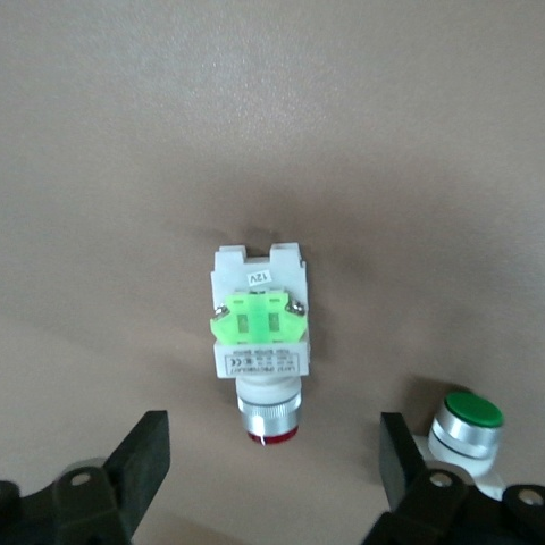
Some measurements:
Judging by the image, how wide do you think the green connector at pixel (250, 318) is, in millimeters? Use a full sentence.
The real width of the green connector at pixel (250, 318) is roughly 20 millimeters.

